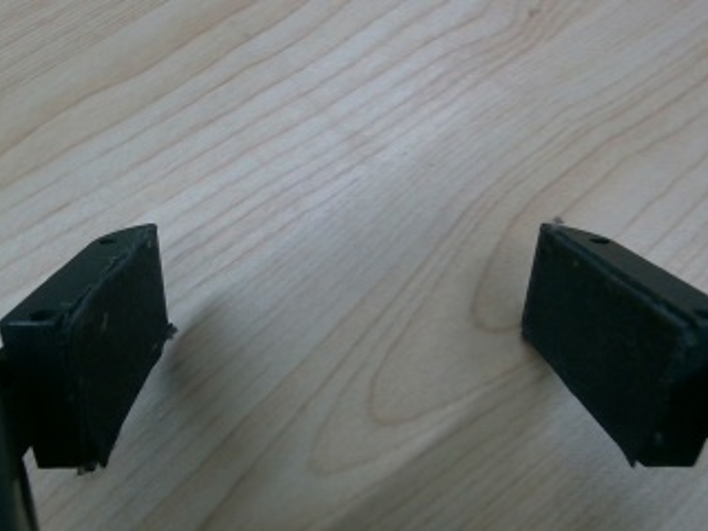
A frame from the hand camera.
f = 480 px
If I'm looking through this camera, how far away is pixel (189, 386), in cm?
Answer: approx. 11.9 cm
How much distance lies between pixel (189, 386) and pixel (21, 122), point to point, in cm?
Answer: approx. 10.6 cm
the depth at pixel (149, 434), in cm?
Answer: approx. 11.5 cm
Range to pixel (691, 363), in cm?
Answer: approx. 7.4 cm
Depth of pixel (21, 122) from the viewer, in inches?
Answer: approx. 5.8 in
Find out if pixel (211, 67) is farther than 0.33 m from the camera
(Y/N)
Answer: N
